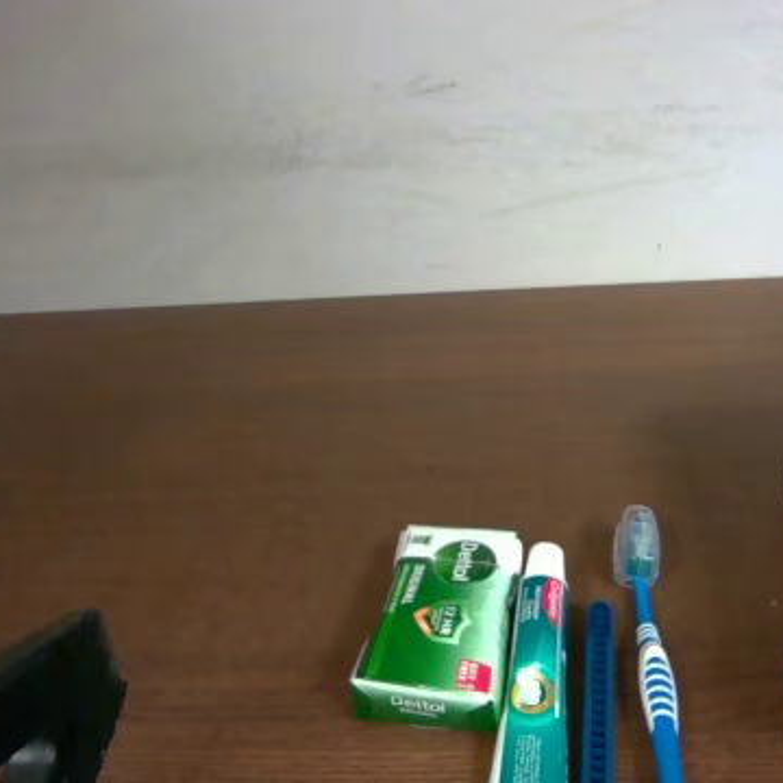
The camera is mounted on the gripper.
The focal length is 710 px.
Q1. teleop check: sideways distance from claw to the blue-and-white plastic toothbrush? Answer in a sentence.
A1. Laterally, the blue-and-white plastic toothbrush lies away from the gripper tips by 8 centimeters to the right.

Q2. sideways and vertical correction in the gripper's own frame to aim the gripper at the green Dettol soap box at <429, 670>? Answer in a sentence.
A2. In gripper coordinates, pointing the fingers straight at the green Dettol soap box at <429, 670> calls for a shift of 1 centimeter to the left and 14 centimeters down.

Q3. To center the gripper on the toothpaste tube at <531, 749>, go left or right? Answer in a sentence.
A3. In the photo, the toothpaste tube at <531, 749> is found to the right of the gripper.

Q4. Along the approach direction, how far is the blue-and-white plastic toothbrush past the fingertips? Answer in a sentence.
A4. Projected onto the approach axis, the distance from the fingertips to the blue-and-white plastic toothbrush comes to 19 centimeters.

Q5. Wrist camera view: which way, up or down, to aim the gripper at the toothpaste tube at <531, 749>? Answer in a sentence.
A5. To point straight at the toothpaste tube at <531, 749>, the robot's hand shifts in its camera picture down.

